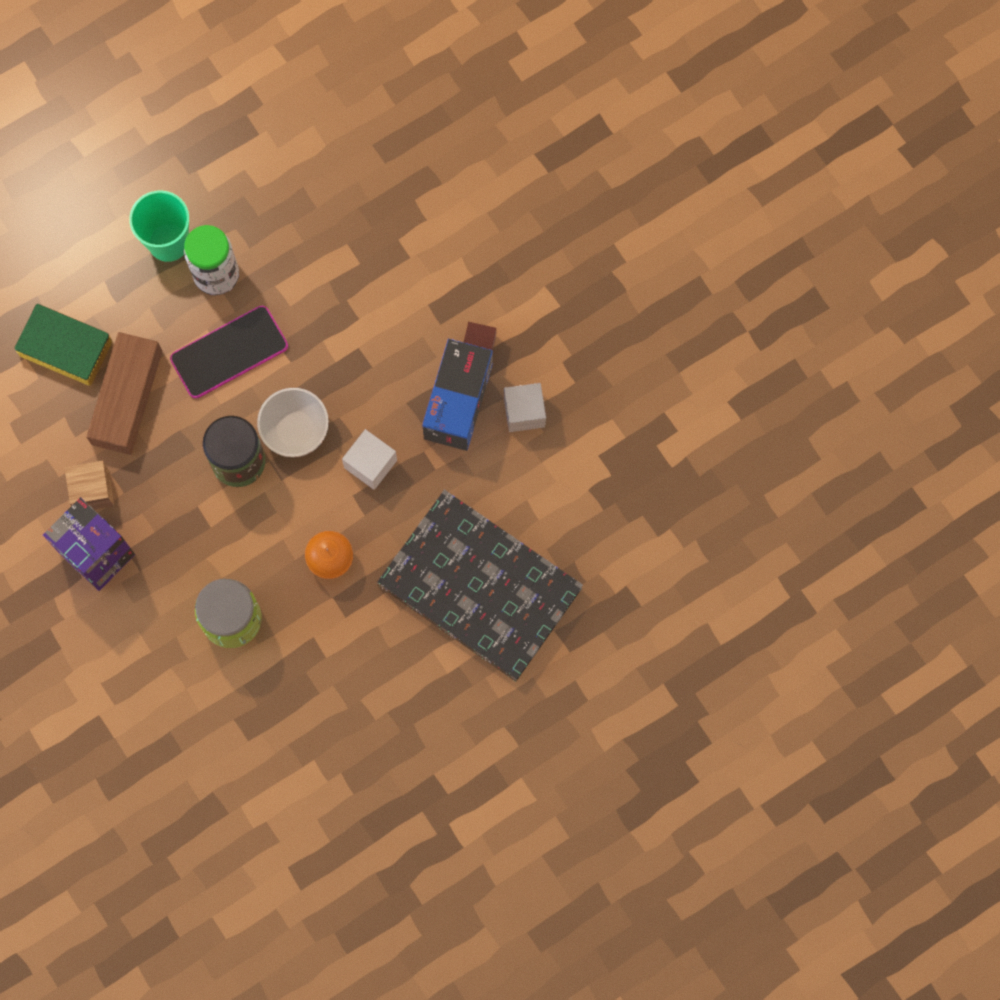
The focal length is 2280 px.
the depth at the jar located at (228, 613)? Answer in a sentence. The z-distance from the camera to the jar located at (228, 613) is 2.97 m.
Does the bowl located at (292, 422) sit beyond the 1 m mark from the camera? Yes
Could you estimate how far the cup located at (161, 224) is from the camera? Answer in a sentence. The picture puts the cup located at (161, 224) at a depth of 3.18 m.
So how far away from us is pixel (318, 646) in this picture? Answer in a sentence. Seen from the camera, pixel (318, 646) lies at a depth of 3.06 m.
Give me the depth of the block located at (524, 407). Answer in a sentence. Along the camera's viewing axis, the block located at (524, 407) is 3.08 m out.
